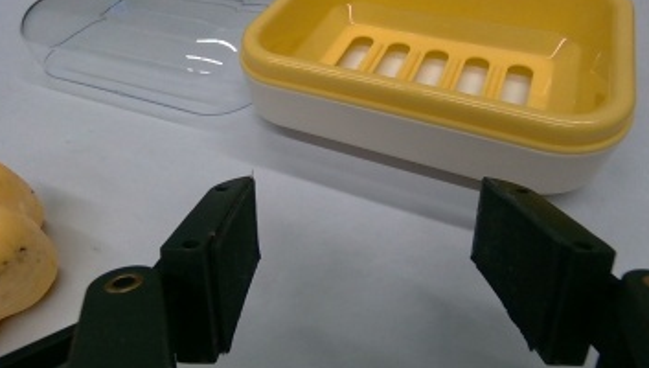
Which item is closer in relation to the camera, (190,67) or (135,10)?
(190,67)

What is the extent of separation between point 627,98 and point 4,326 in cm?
19.6

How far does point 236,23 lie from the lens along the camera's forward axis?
22.4 cm

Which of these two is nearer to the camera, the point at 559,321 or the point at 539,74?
the point at 559,321

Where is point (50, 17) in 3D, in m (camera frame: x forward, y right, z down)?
(0.247, -0.167, -0.101)

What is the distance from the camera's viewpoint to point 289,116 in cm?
14.9

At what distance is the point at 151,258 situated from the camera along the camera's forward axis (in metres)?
0.13

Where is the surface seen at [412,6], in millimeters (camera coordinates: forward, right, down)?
(182, 40, -81)

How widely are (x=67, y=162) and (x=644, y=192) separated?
219 mm

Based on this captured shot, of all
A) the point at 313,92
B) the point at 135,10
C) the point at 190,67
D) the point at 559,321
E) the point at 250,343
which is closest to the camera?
the point at 559,321

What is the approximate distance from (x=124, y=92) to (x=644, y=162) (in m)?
0.22

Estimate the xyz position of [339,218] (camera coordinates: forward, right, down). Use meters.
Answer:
(0.137, 0.005, 0.012)

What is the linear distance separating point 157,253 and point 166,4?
6.89 inches

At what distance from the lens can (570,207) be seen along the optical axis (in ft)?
0.44

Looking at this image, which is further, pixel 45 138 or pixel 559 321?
pixel 45 138

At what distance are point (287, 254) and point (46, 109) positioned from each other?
14.5 centimetres

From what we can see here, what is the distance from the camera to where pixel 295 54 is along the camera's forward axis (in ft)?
0.55

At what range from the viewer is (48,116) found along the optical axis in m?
0.19

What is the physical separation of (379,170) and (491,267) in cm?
6.8

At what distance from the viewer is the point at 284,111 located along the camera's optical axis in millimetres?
148

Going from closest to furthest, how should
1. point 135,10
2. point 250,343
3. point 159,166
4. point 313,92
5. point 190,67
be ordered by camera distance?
point 250,343, point 313,92, point 159,166, point 190,67, point 135,10

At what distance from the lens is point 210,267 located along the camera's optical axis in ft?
0.22

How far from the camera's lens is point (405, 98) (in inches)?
4.75
